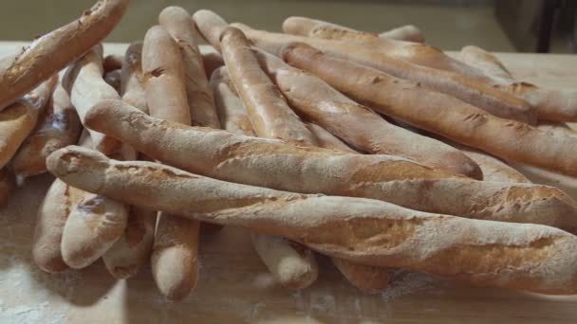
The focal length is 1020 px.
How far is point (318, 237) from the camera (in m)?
1.26
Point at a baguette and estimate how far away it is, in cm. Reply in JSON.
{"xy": [407, 72], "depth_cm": 159.8}
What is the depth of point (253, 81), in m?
1.51
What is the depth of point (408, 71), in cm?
160.0
